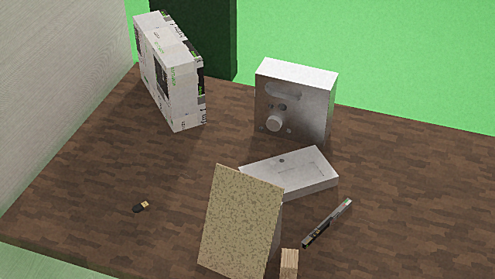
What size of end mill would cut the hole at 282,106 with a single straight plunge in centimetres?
2.0
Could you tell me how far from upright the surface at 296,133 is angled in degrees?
0
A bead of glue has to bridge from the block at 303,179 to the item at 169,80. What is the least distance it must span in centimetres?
18.5
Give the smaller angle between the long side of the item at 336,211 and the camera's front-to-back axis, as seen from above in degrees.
42
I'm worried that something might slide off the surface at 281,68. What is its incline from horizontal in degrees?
0
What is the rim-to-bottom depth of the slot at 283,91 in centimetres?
1.6
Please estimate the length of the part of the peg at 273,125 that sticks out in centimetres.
1.3
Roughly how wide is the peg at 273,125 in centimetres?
3.4
